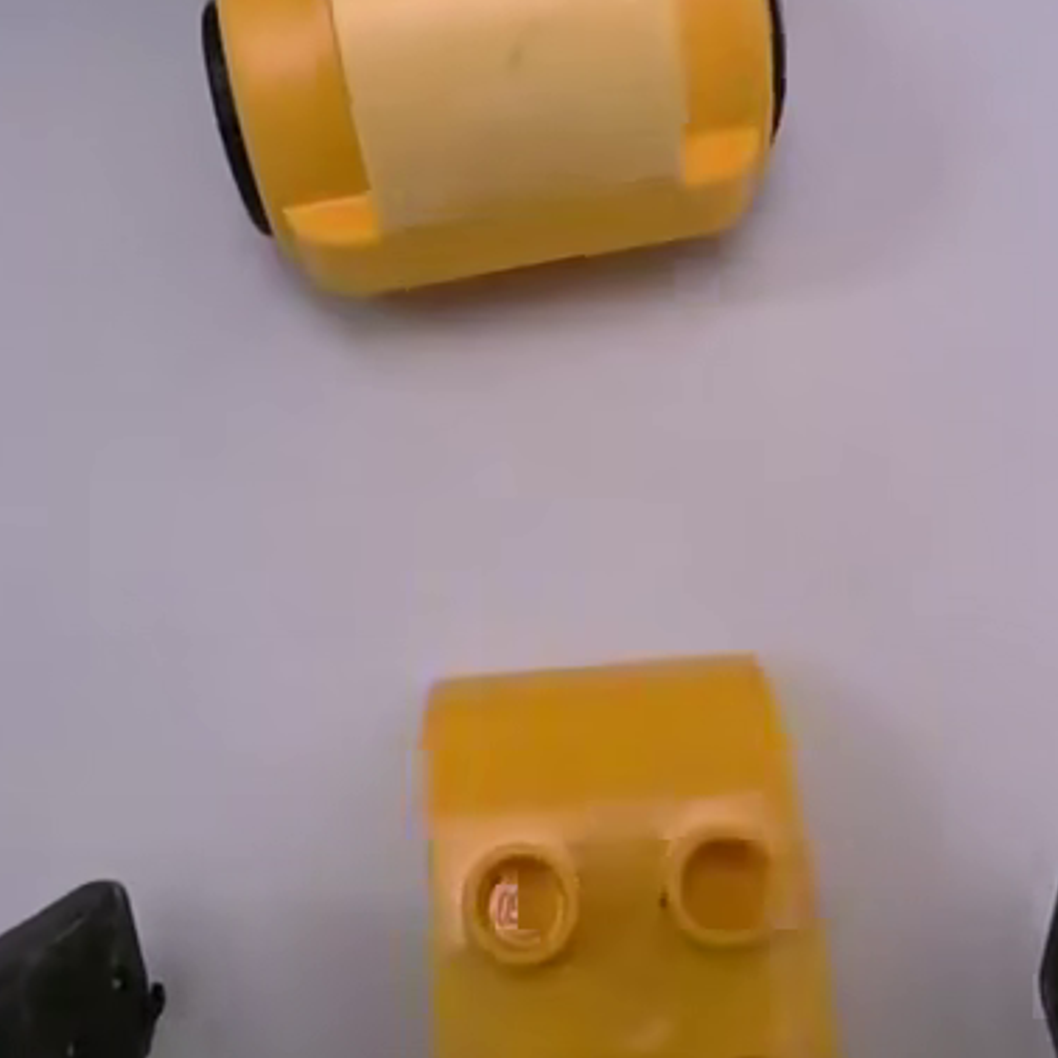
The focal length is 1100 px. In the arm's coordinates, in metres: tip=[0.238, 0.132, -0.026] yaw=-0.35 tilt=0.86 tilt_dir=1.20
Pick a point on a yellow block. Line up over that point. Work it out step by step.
Yellow block: pixel (625, 933)
Where the gripper would land: (596, 941)
Gap right in the picture ~ 0.002 m
Gap up in the picture ~ 0.000 m
Picture right, in the arm's axes = (cos(yaw), sin(yaw)) = (cos(-0.35), sin(-0.35)) = (0.939, -0.343)
Picture up, in the arm's axes = (-sin(yaw), cos(yaw)) = (0.343, 0.939)
Move = gap right * picture right + gap up * picture up = 0.002 * (0.939, -0.343) + 0.000 * (0.343, 0.939) = (0.002, -0.001) m
Target = tip + move = (0.238, 0.132) + (0.002, -0.001) = (0.240, 0.131) m
Distance to move = sqrt(0.002**2 + (-0.001)**2) = 0.002 m
Lined up already (within 0.02 m)? 0.002 < 0.02, so yes
